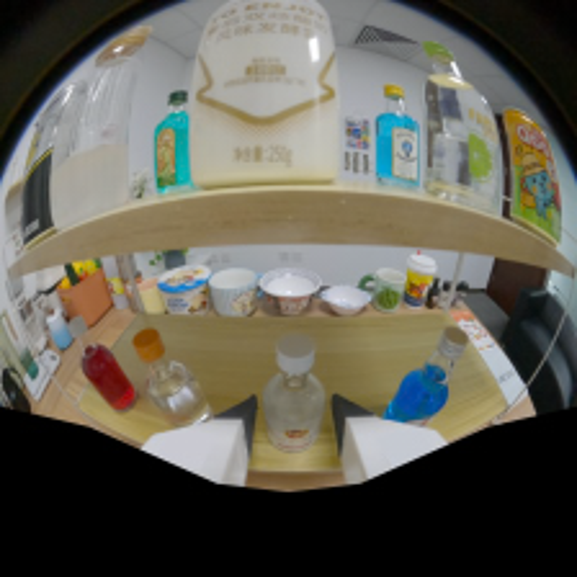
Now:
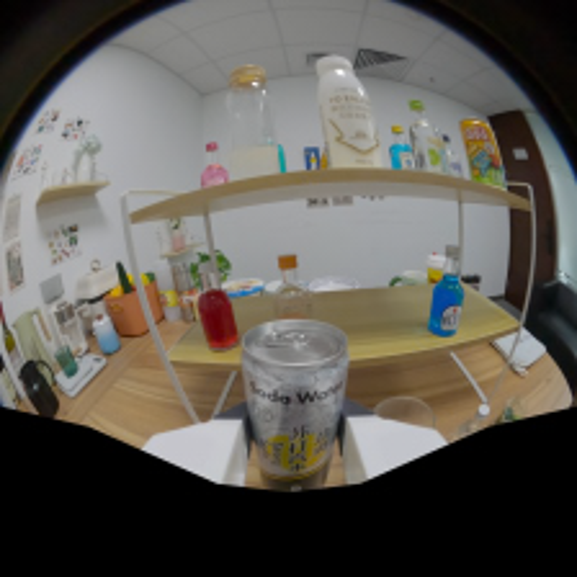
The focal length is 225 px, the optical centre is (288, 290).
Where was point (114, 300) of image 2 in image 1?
[64, 292]
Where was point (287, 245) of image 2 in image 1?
hidden
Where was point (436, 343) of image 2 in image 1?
hidden
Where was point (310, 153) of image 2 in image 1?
hidden
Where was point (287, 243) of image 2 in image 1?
hidden
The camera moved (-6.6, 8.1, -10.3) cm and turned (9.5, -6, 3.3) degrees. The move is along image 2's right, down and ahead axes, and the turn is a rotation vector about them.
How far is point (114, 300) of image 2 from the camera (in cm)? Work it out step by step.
Same point in image 1: (64, 292)
Lens distortion: too large to triangulate
Depth ≈ 55.4 cm
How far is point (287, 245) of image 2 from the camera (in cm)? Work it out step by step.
Same point in image 1: hidden, so can't triangulate
Depth ≈ 200.0 cm
